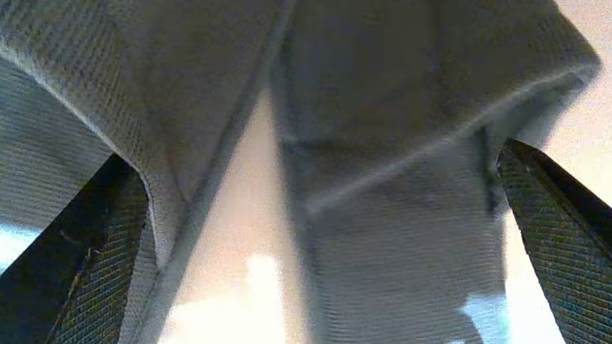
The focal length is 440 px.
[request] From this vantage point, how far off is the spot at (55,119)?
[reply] About 131 mm from the camera.
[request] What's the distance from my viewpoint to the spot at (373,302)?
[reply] 158 mm.
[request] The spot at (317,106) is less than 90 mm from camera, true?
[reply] no
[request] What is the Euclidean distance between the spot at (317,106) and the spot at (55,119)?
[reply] Approximately 82 mm.
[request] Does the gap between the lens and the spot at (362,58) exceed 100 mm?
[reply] yes
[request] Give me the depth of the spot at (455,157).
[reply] It's about 157 mm away.
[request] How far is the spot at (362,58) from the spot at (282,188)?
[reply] Looks like 54 mm.
